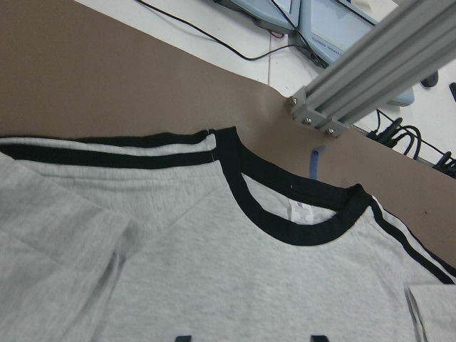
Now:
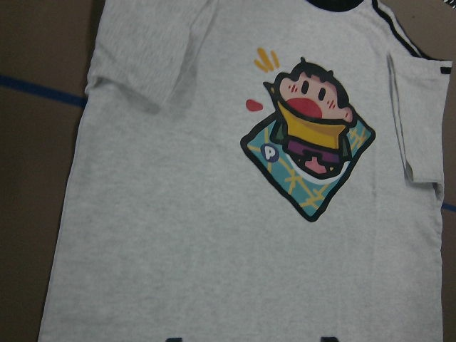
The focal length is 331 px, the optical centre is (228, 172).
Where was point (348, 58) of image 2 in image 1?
[351, 321]
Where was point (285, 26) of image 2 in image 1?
[243, 300]
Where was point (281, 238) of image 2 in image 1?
out of view
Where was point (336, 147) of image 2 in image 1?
out of view
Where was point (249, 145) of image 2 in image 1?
out of view
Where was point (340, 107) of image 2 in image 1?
out of view
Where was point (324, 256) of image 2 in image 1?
out of view
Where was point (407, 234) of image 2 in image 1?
out of view
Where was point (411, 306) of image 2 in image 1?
out of view
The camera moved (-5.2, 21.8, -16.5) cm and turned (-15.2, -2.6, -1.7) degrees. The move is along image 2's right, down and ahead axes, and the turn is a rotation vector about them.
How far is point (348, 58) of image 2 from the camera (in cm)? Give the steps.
Match in image 1: (351, 321)
Lens distortion: small
Corrected for the turn = (351, 321) rotated by (15.2, 2.6, 1.7) degrees = (355, 230)
Shift in y = 230 − 58 = 172 px
Pixels from centre = 230 − 172 = 58 px
Depth = (focal length × move down − pixels from centre × move ahead) ÷ shift = (331 × 21.8 − 58 × (-16.5)) ÷ 172 = (7215.8 − (-957)) ÷ 172 = 8172.8 ÷ 172 = 47.5 cm
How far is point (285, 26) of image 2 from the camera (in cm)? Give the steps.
Match in image 1: (243, 300)
Lens distortion: small
Corrected for the turn = (243, 300) rotated by (15.2, 2.6, 1.7) degrees = (254, 207)
Shift in y = 207 − 26 = 181 px
Pixels from centre = 207 − 172 = 35 px
Depth = (focal length × move down − pixels from centre × move ahead) ÷ shift = (331 × 21.8 − 35 × (-16.5)) ÷ 181 = (7215.8 − (-577.5)) ÷ 181 = 7793.3 ÷ 181 = 43.1 cm
